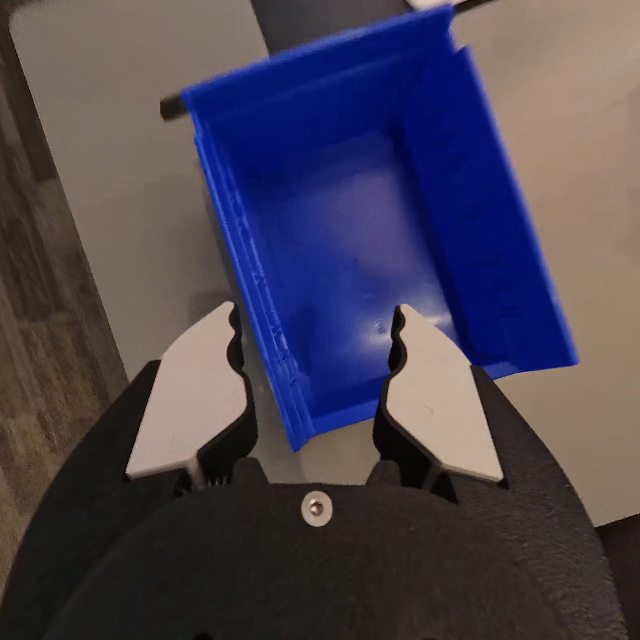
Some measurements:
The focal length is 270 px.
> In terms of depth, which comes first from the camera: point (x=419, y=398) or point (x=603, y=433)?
point (x=419, y=398)
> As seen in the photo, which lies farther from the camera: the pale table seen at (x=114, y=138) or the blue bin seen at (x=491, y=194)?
the pale table
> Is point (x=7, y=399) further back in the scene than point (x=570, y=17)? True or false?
true
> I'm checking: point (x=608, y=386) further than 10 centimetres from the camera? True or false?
true
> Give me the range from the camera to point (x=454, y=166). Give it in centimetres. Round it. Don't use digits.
twenty-four centimetres
